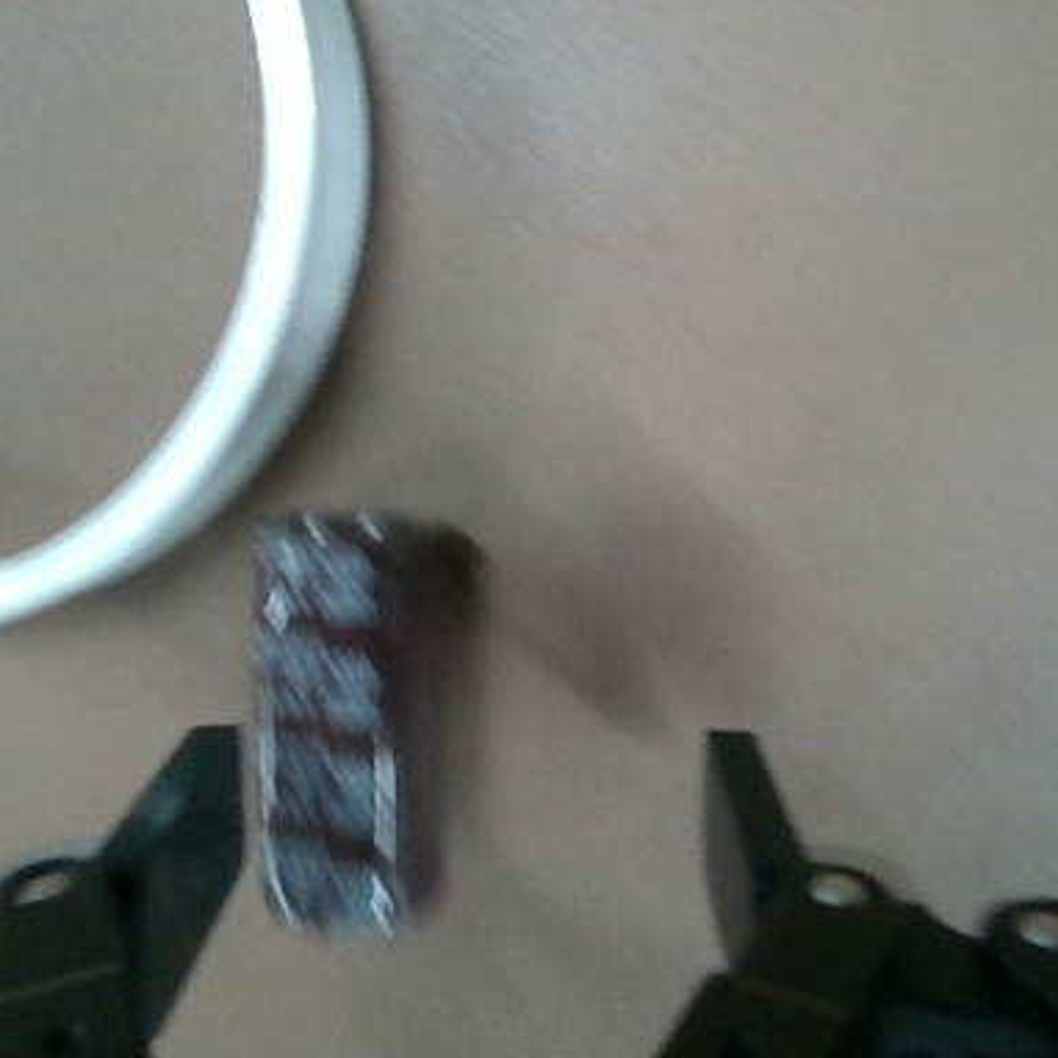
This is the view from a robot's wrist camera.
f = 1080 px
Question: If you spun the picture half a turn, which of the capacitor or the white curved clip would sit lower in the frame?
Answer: the white curved clip

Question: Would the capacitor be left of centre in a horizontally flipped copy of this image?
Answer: no

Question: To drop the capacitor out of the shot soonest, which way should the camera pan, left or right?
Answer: right

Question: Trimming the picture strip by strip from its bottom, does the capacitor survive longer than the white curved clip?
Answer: no

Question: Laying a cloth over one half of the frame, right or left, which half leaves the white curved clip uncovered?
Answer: right

